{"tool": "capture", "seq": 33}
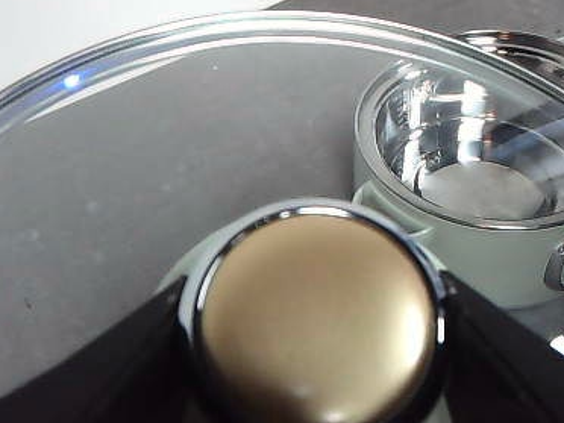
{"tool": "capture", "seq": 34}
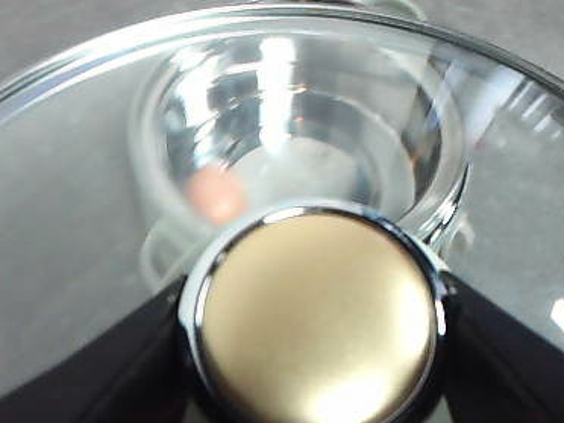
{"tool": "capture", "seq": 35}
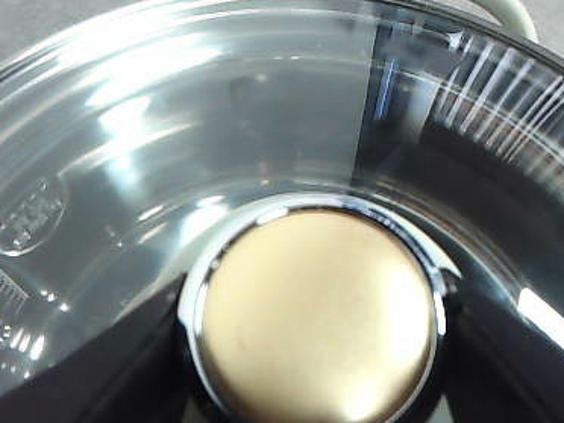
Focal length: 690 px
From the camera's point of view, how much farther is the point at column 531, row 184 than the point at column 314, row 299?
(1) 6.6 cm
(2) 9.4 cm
2
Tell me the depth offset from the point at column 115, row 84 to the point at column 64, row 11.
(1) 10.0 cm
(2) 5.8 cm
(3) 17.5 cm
3
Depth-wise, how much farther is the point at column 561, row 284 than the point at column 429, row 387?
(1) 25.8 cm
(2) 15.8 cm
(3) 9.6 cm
3
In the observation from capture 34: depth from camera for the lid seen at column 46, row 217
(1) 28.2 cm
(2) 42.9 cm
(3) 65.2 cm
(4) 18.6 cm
4
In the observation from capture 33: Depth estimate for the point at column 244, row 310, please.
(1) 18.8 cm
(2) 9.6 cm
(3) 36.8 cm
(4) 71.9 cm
2
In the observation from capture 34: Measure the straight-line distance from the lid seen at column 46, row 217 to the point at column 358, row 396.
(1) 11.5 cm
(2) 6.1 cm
1
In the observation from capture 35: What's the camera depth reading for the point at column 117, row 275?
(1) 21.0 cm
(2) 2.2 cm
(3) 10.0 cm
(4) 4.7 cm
1
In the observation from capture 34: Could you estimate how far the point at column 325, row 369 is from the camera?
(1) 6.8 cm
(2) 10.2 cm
2
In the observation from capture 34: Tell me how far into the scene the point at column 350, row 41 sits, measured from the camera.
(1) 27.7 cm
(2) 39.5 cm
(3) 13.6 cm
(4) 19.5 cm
4
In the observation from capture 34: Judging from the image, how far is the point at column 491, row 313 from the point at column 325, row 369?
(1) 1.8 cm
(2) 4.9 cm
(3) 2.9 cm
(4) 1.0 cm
3
